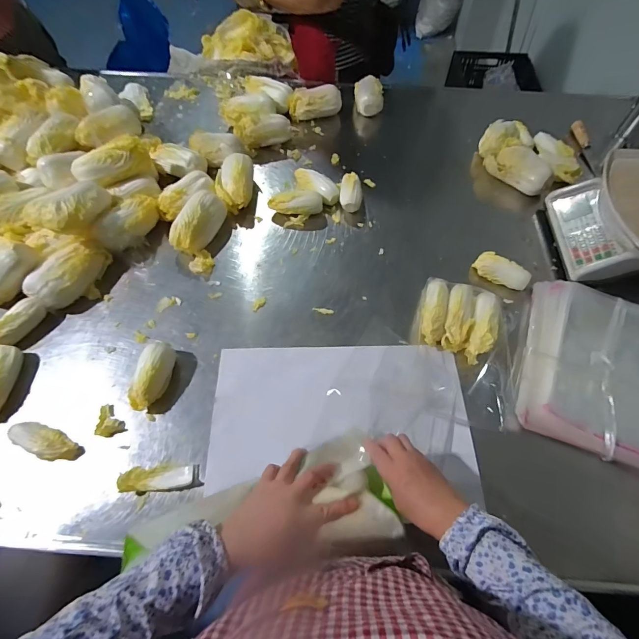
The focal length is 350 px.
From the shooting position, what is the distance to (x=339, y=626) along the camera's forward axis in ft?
0.733

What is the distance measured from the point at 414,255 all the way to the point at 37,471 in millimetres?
769

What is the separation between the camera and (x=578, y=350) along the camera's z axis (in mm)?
608

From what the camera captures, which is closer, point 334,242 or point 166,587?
point 166,587

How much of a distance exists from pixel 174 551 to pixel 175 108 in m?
1.080

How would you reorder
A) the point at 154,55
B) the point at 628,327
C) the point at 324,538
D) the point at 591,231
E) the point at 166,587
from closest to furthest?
the point at 166,587 < the point at 324,538 < the point at 628,327 < the point at 591,231 < the point at 154,55

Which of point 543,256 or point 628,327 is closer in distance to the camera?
point 628,327

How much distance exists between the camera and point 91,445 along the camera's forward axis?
1.882 ft

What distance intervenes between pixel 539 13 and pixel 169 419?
7.822 ft

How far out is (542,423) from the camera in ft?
1.799

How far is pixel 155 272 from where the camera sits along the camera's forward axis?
74.5cm

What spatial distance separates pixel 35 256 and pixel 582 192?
3.591ft

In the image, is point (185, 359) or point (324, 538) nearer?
point (324, 538)

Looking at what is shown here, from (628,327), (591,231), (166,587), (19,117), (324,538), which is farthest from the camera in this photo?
(19,117)

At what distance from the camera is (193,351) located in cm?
65.4

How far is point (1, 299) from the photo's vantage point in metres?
0.691

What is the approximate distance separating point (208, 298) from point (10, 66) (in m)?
0.887

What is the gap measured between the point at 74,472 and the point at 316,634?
0.512 metres

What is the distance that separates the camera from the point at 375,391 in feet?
1.964

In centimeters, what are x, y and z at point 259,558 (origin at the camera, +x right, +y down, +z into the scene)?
(-6.5, 26.1, 37.5)

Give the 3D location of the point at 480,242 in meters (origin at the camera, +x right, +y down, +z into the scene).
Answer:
(0.364, -0.172, 0.768)

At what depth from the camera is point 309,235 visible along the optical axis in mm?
789

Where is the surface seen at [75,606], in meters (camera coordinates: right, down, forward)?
(-0.222, 0.264, 0.321)
